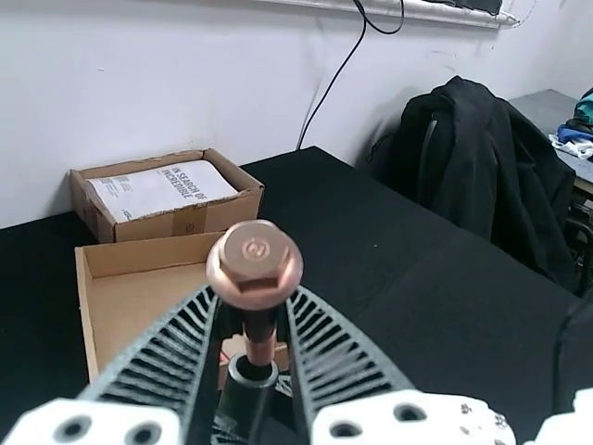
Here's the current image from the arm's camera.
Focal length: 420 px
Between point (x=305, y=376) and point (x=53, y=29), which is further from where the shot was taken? point (x=53, y=29)
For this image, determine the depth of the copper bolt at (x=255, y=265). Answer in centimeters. 10
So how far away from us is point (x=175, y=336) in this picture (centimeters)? 10
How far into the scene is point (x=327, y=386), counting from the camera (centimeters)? 9
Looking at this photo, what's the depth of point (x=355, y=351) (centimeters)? 9
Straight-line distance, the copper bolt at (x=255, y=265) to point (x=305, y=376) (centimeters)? 3
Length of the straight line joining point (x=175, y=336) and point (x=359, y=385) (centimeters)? 4
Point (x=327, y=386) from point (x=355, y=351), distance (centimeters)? 1
